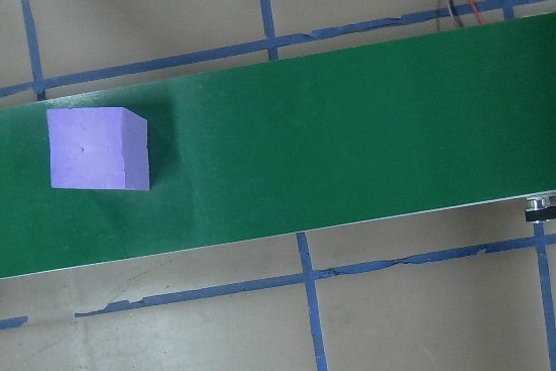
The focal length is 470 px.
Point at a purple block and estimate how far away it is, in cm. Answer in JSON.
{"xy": [98, 144], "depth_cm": 37.5}
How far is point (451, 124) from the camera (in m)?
0.405
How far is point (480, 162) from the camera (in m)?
0.405
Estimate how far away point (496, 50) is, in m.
0.402
